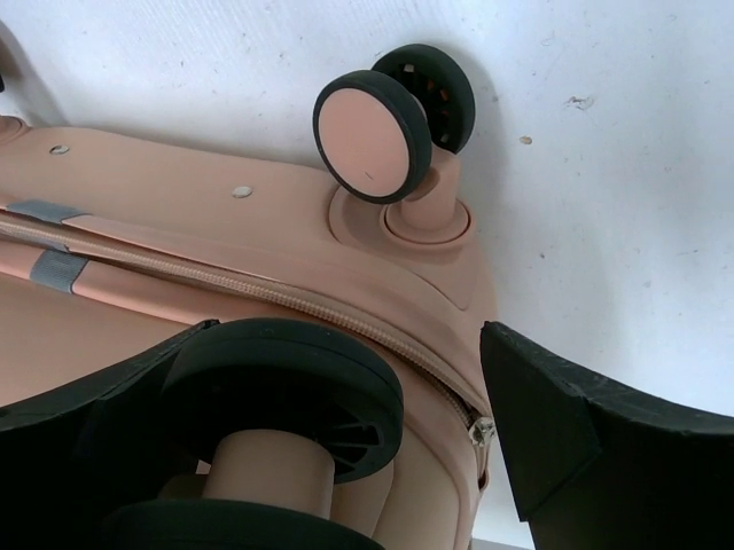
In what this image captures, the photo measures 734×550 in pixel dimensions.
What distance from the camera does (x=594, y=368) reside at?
0.297m

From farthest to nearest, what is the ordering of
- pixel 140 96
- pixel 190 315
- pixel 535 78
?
1. pixel 140 96
2. pixel 535 78
3. pixel 190 315

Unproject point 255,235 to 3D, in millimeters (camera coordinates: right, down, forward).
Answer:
(-49, -19, 189)

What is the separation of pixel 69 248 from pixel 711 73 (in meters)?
0.264

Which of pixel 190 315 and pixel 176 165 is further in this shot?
pixel 176 165

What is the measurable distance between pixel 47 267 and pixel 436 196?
0.169 metres

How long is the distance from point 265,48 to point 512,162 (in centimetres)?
13.5

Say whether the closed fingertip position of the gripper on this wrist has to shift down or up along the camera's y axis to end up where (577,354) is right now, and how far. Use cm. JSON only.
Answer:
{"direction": "down", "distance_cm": 3.2}

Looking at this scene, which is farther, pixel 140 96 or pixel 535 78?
pixel 140 96

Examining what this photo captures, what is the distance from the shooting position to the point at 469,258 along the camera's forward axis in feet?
0.655

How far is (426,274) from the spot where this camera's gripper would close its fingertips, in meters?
0.048

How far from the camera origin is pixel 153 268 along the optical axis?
0.177 metres

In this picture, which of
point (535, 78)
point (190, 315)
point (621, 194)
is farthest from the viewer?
point (621, 194)

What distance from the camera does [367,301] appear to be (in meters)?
0.157

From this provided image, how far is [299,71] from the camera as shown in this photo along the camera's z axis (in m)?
0.224

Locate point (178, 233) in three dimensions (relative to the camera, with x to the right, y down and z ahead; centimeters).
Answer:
(-8.0, -2.0, 18.6)

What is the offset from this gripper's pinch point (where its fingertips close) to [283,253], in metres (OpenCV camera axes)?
(-0.028, -0.027, 0.025)

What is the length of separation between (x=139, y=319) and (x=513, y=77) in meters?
0.185

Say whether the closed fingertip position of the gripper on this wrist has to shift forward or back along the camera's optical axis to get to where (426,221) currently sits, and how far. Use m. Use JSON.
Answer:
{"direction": "forward", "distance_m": 0.048}

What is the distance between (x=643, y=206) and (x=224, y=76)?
0.224 meters

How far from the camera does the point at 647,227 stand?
0.218 metres

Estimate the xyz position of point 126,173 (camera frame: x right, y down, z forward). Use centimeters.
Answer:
(-12.5, -5.5, 22.8)

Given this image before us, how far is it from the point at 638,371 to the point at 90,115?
39.6 cm

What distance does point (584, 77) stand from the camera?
0.600ft

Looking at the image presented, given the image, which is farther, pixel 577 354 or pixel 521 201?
pixel 577 354

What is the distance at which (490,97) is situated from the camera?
0.201m

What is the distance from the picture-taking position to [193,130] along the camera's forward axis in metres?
0.273
